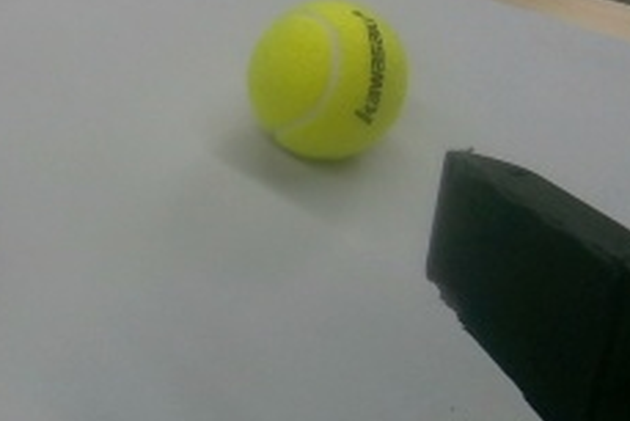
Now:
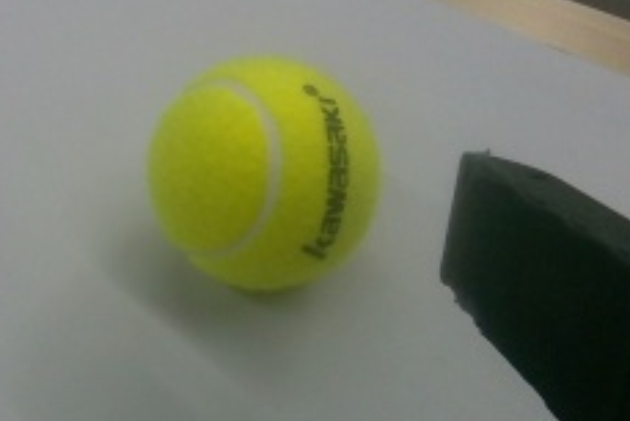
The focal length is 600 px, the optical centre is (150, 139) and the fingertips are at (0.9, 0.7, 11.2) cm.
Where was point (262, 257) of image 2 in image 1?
[328, 119]
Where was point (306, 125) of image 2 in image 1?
[355, 31]
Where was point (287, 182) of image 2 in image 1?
[344, 66]
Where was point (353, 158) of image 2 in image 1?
[387, 53]
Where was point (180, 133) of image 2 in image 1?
[271, 45]
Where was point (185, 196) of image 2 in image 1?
[276, 82]
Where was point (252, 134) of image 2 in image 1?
[320, 36]
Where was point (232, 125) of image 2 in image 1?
[306, 33]
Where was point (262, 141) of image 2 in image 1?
[326, 41]
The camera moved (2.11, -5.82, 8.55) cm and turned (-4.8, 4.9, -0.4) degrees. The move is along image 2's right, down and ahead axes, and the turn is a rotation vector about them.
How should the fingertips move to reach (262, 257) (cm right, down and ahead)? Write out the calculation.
Same point in image 1: (328, 119)
Lens distortion: small
Corrected for the turn = (328, 119) rotated by (4.8, -4.9, 0.4) degrees = (275, 70)
Disparity in y = 70 - 257 = -187 px
Pixels from centre = 70 - 139 = -69 px
Depth = (focal length * move down - pixels from centre * move ahead) / disparity = (600 * (-5.82) - (-69) * 8.55) / (-187) = (-3492 - (-589.95)) / (-187) = -2902.05 / (-187) = 15.5 cm
Right of the camera = (x - centre x) * depth / focal length = (262 - 150) * 15.5 / 600 = 2.9 cm
Down from the camera = (y - centre y) * depth / focal length = (257 - 139) * 15.5 / 600 = 3.0 cm
From the fingertips = (right, down, depth) - fingertips = (2.9, 3.0, 15.5) - (0.9, 0.7, 11.2) = (2.0, 2.3, 4.3) cm
Between the fingers? no
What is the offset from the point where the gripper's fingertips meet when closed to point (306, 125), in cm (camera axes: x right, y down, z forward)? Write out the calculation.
Same point in image 1: (355, 31)
Lens distortion: small
Corrected for the turn = (355, 31) rotated by (4.8, -4.9, 0.4) degrees = (303, -17)
Disparity in y = -17 - 125 = -142 px
Pixels from centre = -17 - 139 = -156 px
Depth = (focal length * move down - pixels from centre * move ahead) / disparity = (600 * (-5.82) - (-156) * 8.55) / (-142) = (-3492 - (-1333.8)) / (-142) = -2158.2 / (-142) = 15.2 cm
Right of the camera = (x - centre x) * depth / focal length = (306 - 150) * 15.2 / 600 = 4.0 cm
Down from the camera = (y - centre y) * depth / focal length = (125 - 139) * 15.2 / 600 = -0.4 cm
From the fingertips = (right, down, depth) - fingertips = (4.0, -0.4, 15.2) - (0.9, 0.7, 11.2) = (3.1, -1.1, 4.0) cm
Between the fingers? no
